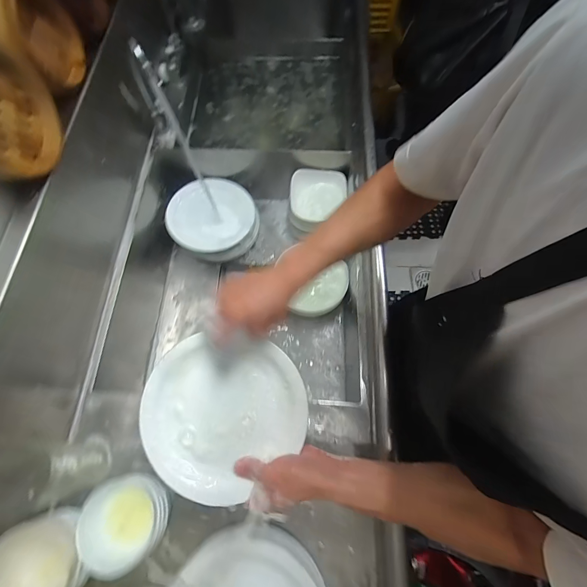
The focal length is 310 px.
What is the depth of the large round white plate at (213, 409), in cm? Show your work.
Endpoints: (202, 332), (202, 505)
Actual size ≈ 24.4 cm
Apparent size = 505 - 332 = 173 px
Distance = focal length * actual size / apparent size = 310 * 24.4 / 173 = 43.7 cm
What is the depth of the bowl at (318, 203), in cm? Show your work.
Endpoints: (308, 168), (308, 231)
Actual size ≈ 17.2 cm
Apparent size = 231 - 168 = 63 px
Distance = focal length * actual size / apparent size = 310 * 17.2 / 63 = 84.6 cm
